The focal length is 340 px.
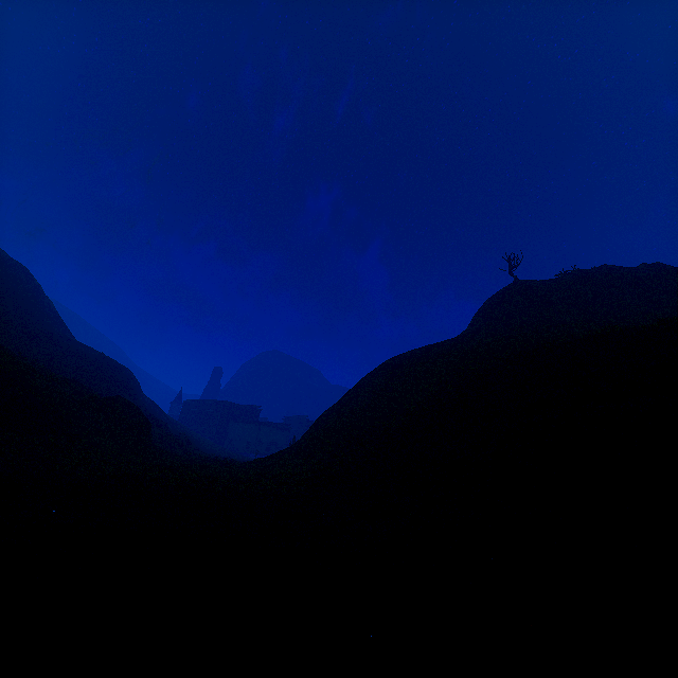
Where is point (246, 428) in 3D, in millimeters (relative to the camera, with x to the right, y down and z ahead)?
(-20508, 19805, 75000)

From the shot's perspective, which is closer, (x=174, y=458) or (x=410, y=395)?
(x=410, y=395)

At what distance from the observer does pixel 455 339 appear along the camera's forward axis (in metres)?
28.0

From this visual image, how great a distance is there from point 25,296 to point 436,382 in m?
51.5

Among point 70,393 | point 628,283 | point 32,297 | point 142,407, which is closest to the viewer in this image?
point 70,393

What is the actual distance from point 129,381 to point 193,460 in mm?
24090

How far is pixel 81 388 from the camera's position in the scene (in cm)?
2644

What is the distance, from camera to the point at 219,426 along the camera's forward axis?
257ft

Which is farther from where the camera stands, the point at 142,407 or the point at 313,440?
the point at 142,407

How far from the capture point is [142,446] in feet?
70.2

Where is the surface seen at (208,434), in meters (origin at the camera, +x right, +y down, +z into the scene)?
(-30.10, 22.06, 78.00)

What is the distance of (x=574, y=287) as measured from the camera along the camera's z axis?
29594 millimetres

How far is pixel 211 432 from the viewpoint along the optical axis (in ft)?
255

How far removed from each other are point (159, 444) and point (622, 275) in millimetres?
42971

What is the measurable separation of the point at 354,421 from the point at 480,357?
8.63m

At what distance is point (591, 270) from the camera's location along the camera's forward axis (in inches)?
1228

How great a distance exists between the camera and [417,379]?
21.1 metres

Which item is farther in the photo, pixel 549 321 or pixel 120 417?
pixel 549 321

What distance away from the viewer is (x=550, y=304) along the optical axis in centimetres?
2856

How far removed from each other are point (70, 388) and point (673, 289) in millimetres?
45702

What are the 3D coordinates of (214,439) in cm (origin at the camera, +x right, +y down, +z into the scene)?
(-2820, 2268, 7681)

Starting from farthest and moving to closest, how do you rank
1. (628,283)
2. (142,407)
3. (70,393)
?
(142,407) → (628,283) → (70,393)

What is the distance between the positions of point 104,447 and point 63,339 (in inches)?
1322
